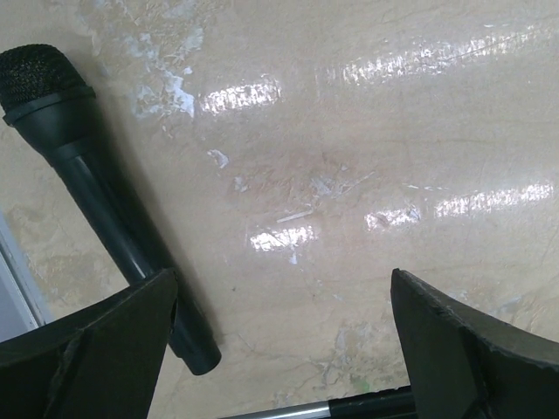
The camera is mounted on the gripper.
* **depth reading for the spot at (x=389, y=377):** 29 cm
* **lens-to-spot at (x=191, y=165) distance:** 26 cm
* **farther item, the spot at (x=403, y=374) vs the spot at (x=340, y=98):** the spot at (x=403, y=374)
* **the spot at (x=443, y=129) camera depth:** 24 cm
